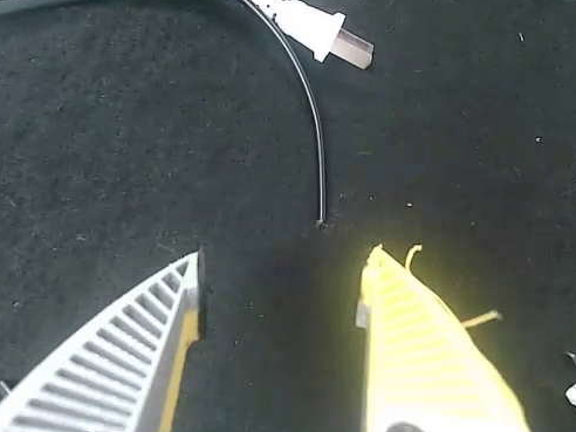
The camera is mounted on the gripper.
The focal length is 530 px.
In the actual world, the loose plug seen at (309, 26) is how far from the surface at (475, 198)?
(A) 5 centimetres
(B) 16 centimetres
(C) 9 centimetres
C
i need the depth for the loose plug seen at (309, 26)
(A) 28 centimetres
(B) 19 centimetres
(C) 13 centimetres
B
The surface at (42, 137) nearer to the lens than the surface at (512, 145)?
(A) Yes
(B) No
A
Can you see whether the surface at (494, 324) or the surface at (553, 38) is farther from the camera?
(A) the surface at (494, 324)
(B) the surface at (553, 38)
B
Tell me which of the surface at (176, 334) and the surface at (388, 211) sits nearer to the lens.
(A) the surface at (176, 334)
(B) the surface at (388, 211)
A
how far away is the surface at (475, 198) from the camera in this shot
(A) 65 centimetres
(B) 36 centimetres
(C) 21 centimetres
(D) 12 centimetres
C
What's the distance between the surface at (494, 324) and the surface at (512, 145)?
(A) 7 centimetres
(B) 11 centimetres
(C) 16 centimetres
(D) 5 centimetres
A
